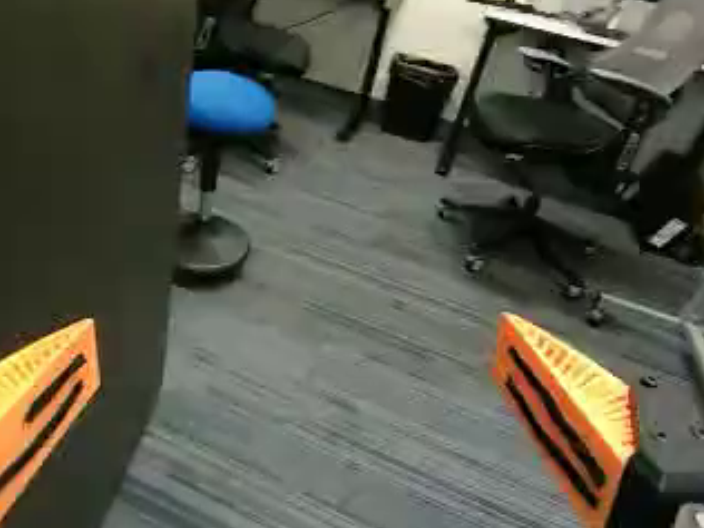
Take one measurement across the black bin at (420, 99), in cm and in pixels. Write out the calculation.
Physical size: about 31.7 cm
Endpoints: (389, 90), (445, 107)
Size in pixels = sqrt((445 - 389)^2 + (107 - 90)^2) = 59 px
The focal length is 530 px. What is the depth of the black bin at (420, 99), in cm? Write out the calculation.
Depth = focal length * physical size / size in pixels = 530 * 31.7 / 59 = 284.8 cm
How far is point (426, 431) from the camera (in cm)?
129.6
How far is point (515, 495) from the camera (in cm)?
118.0
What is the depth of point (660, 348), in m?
1.722
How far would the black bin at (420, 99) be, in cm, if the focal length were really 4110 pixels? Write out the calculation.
Depth = focal length * physical size / size in pixels = 4110 * 31.7 / 59 = 2208.3 cm
